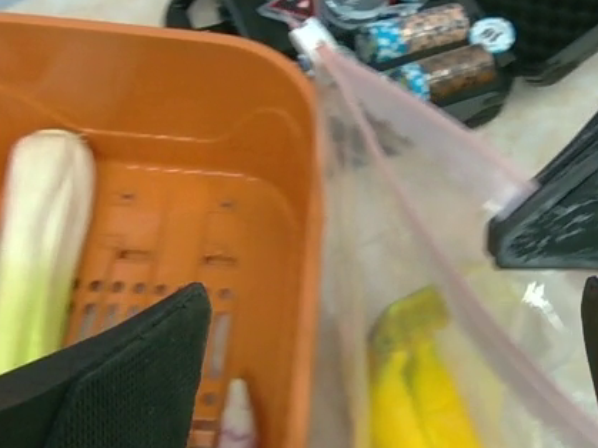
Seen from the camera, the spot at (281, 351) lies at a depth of 0.458 meters.
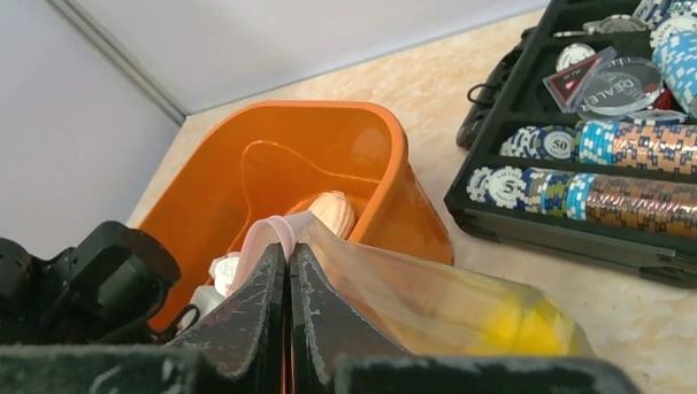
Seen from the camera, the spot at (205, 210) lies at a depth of 0.554 meters.
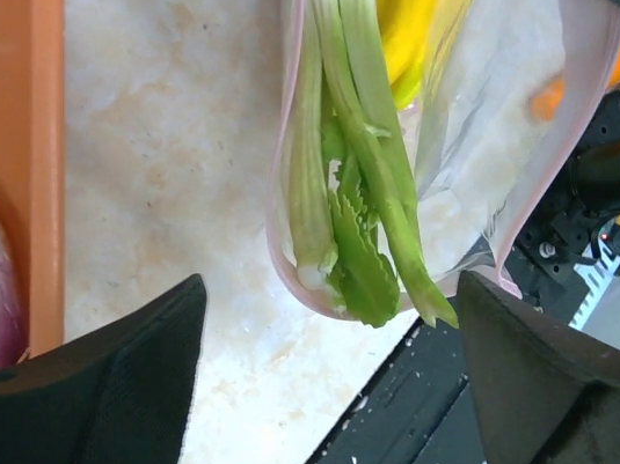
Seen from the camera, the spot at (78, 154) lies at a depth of 0.313 meters.
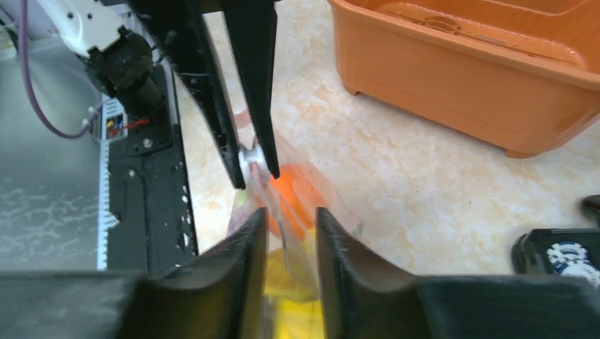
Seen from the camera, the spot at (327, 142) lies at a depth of 0.468 meters.
